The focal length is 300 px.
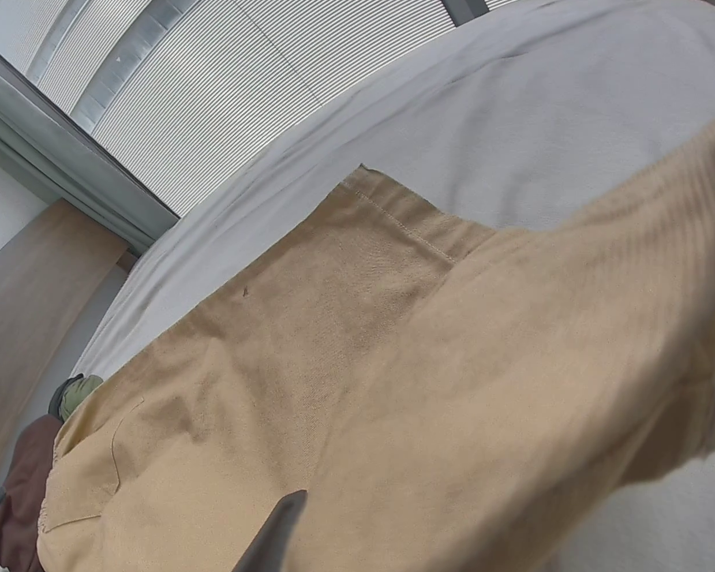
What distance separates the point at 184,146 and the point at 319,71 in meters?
0.582

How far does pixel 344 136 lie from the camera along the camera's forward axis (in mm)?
433

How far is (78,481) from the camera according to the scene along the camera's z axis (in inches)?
6.88

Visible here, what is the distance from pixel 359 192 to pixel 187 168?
3.778ft

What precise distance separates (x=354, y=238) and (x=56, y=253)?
126.4 centimetres

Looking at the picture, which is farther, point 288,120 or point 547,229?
point 288,120

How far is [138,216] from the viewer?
3.460 feet

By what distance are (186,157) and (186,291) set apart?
968mm

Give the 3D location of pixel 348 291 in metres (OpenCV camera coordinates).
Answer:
(-0.006, 0.004, 0.199)

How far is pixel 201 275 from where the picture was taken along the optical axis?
0.380 m

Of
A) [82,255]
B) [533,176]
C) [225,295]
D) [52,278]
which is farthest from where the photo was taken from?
[82,255]

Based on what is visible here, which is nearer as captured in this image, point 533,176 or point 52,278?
point 533,176

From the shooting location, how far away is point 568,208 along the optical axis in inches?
5.26

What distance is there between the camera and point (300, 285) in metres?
0.236

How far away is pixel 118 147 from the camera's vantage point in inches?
38.05

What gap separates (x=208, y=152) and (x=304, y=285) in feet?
3.694

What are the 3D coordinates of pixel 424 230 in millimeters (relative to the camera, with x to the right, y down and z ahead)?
(43, -37, 197)

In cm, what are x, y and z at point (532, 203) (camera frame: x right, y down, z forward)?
(9.1, -4.5, 14.8)

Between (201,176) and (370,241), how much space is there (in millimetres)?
1178

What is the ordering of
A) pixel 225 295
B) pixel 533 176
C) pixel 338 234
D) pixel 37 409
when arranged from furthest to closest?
pixel 37 409
pixel 225 295
pixel 338 234
pixel 533 176

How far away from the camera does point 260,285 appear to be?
272 millimetres

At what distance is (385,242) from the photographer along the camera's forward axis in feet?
0.691

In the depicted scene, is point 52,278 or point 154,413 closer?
point 154,413
